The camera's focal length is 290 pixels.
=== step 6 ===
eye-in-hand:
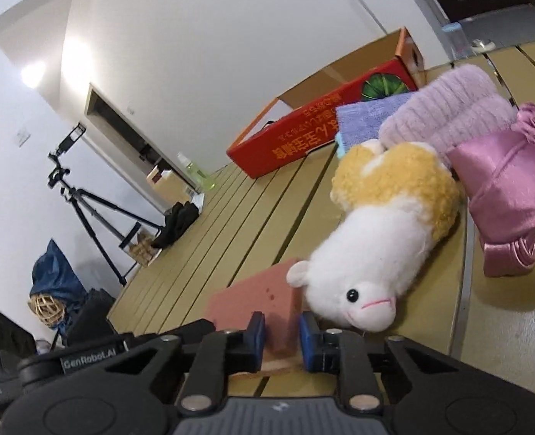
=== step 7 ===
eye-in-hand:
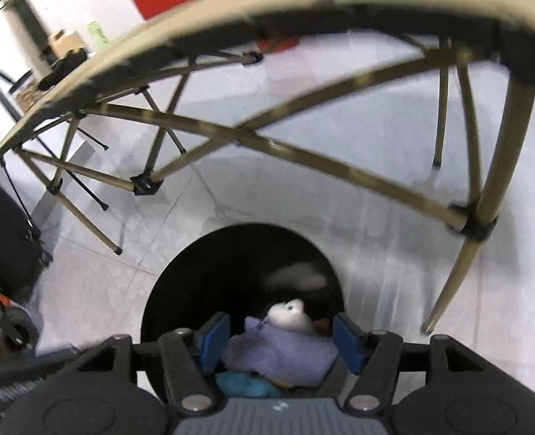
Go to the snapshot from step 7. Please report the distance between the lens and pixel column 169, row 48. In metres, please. ~0.082 m
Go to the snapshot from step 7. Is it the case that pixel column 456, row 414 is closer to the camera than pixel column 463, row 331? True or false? True
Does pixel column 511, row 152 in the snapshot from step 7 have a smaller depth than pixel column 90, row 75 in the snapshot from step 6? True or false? True
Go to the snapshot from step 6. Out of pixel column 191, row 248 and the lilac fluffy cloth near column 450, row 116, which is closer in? The lilac fluffy cloth near column 450, row 116
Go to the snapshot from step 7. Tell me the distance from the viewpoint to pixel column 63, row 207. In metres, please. ~1.171 m
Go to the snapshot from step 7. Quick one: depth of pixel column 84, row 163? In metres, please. ~1.388 m
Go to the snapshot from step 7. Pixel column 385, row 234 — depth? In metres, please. ~0.560 m
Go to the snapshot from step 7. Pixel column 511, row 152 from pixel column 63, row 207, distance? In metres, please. ~1.574 m
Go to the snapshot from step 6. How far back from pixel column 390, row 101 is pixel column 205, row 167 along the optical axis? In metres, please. ~2.747 m
